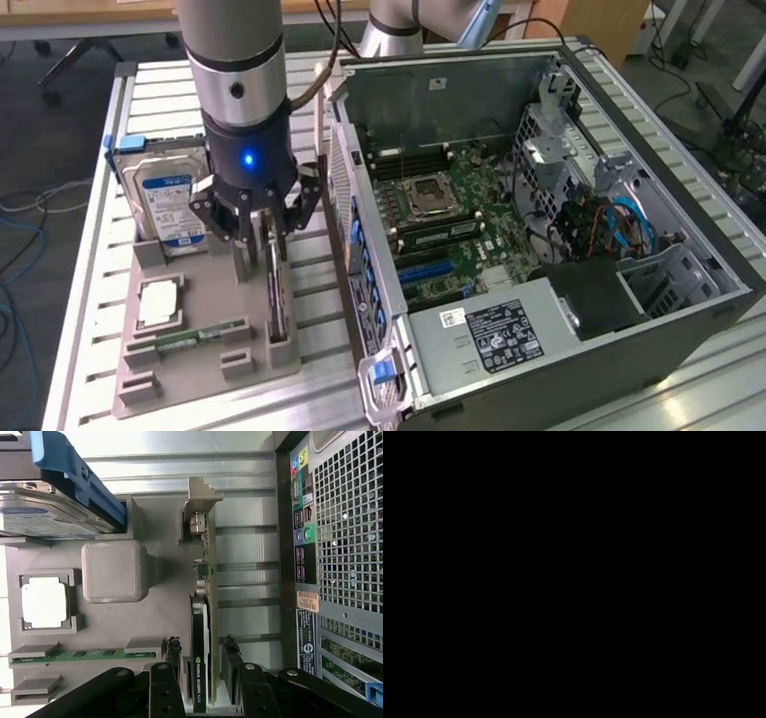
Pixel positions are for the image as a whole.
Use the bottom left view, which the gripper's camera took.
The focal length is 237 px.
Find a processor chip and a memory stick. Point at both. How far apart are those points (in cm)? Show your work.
Processor chip: pixel (44, 601), depth ≈ 22.8 cm
Memory stick: pixel (84, 654), depth ≈ 23.2 cm
Difference across the image ≈ 6.4 cm
Depth difference = 23.2 − 22.8 = 0.4 cm
Total distance = √(difference across the image² + depth difference²) = √(6.4² + 0.4²) = 6.4 cm
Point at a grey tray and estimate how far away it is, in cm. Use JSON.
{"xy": [162, 611], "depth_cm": 24.9}
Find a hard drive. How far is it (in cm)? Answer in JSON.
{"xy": [48, 521], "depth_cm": 15.5}
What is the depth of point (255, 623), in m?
0.258
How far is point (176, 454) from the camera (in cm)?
24.9
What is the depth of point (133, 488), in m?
0.249
